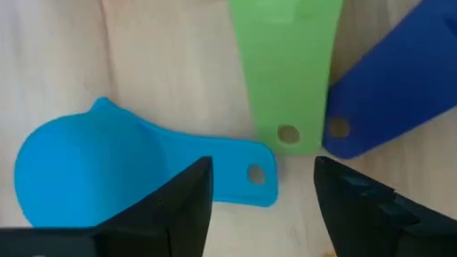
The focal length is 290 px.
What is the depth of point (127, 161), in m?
0.14
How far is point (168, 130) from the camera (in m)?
0.16
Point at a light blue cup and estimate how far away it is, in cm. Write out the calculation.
Pixel: (99, 156)
Edge pixels: (15, 171), (260, 143)
Apparent span = √((260 - 15)² + (171 - 143)²) = 247 px
Actual span ≈ 12.3 cm
Distance from the camera = focal length × actual span / apparent span = 290 × 12.3 / 247 = 14.4 cm
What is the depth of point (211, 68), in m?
0.15
